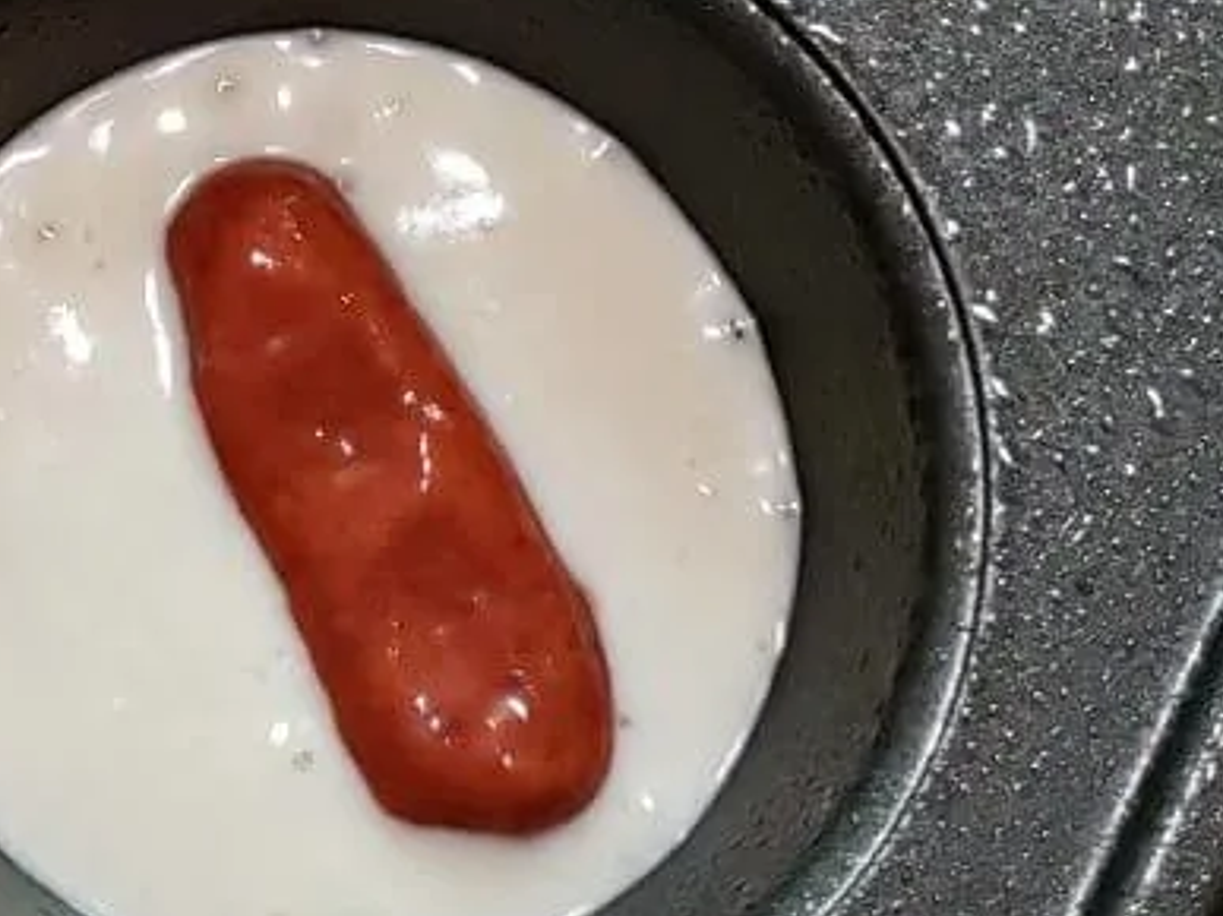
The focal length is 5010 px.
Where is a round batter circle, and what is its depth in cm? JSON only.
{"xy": [162, 576], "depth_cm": 29.6}
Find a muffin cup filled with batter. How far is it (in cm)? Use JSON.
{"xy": [115, 554], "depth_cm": 29.7}
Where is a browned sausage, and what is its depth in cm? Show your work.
Location: (383, 510)
Edge pixels: (216, 172), (541, 825)
Span in the image = √((541 - 216)² + (825 - 172)²) = 729 px
Physical span ≈ 4.2 cm
Depth = focal length × physical span / span in the image = 5010 × 4.2 / 729 = 28.9 cm
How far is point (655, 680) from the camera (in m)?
0.29
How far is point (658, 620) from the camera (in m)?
0.29
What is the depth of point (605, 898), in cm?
28.9
